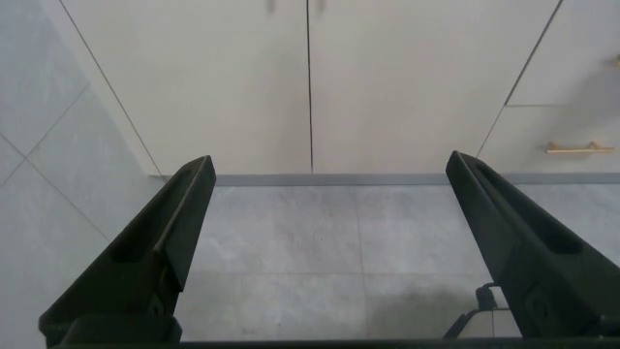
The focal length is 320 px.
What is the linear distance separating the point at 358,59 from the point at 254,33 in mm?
201

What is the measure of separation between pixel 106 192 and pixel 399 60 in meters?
0.687

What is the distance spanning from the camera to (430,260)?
0.832 m

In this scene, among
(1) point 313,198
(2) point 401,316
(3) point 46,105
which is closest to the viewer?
(3) point 46,105

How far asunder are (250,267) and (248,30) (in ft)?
1.877

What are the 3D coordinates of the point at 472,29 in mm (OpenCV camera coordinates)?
(290, -264, 559)

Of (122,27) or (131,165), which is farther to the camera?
(131,165)

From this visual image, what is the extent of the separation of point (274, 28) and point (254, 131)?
255 mm

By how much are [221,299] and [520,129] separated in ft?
2.733

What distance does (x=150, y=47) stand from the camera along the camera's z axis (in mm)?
586

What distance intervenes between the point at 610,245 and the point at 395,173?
616 mm

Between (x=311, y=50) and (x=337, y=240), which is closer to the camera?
(x=311, y=50)

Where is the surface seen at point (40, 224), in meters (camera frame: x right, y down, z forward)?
(-0.461, 0.081, 0.529)

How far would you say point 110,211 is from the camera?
717 millimetres

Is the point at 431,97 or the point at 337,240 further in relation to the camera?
the point at 337,240

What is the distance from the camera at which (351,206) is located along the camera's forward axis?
3.119 feet

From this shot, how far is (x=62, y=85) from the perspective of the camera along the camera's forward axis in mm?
575

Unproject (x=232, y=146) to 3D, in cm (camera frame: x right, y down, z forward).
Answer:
(-19.3, -7.6, 78.9)

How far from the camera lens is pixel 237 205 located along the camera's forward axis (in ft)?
3.164

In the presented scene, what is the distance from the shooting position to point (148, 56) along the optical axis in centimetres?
60.0

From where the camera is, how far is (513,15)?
540 mm

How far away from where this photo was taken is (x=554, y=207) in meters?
0.930

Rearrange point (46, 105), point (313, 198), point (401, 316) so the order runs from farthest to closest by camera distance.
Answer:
point (313, 198) > point (401, 316) > point (46, 105)
